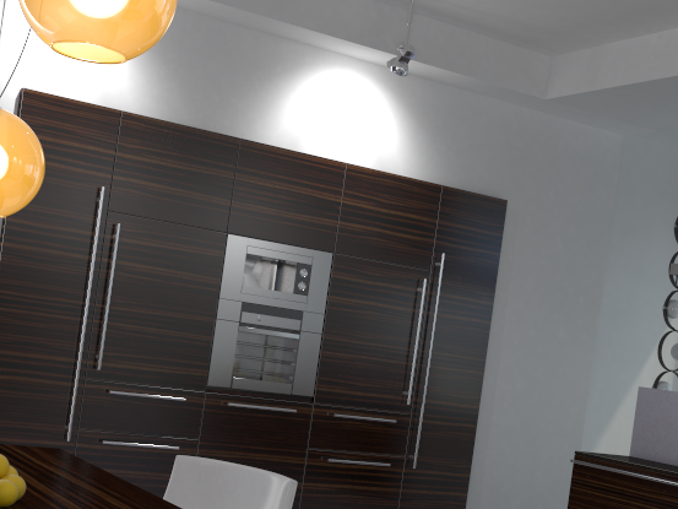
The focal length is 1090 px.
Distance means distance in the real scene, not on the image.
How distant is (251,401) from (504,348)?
2147mm

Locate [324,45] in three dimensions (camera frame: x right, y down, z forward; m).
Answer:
(-0.10, -1.34, 7.15)

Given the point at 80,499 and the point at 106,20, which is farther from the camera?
the point at 80,499

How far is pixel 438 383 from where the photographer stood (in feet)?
25.2

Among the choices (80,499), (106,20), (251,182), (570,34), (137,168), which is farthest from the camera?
(570,34)

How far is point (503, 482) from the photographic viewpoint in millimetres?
8090

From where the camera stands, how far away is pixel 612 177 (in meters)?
8.66

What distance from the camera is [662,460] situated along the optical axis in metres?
6.85

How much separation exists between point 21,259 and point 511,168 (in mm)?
3725

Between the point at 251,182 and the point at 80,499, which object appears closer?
the point at 80,499

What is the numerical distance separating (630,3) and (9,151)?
4652 millimetres

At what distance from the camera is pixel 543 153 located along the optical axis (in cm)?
828

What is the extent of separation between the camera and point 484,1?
689cm

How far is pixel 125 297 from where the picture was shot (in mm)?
6405

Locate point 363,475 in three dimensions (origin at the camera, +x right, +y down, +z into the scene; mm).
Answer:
(167, 1495, 7339)

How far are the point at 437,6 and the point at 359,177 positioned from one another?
3.85 feet

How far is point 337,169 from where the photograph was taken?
722 centimetres

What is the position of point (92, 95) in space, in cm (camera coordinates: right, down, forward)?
(-145, -94, 636)

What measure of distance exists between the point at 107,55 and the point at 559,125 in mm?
6228

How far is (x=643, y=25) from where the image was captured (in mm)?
7014

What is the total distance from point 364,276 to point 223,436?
1.46 metres

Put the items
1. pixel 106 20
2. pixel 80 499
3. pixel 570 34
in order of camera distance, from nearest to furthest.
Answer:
pixel 106 20 → pixel 80 499 → pixel 570 34

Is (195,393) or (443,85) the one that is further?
(443,85)
